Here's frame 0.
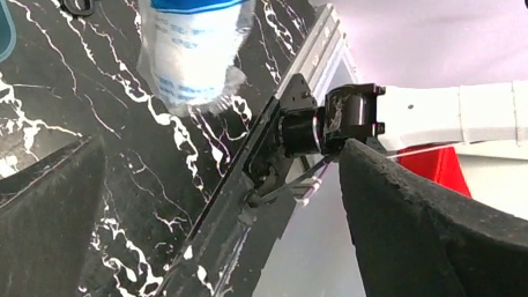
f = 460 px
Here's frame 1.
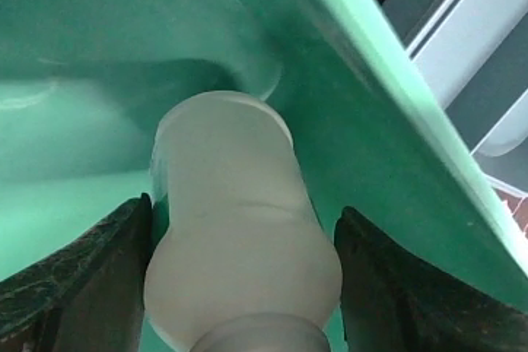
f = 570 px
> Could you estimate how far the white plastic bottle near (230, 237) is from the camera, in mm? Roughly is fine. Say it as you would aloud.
One hundred twelve millimetres
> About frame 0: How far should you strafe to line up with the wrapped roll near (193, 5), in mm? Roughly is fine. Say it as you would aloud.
Nine millimetres to the left
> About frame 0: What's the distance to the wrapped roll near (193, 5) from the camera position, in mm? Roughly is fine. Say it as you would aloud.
One hundred forty-seven millimetres
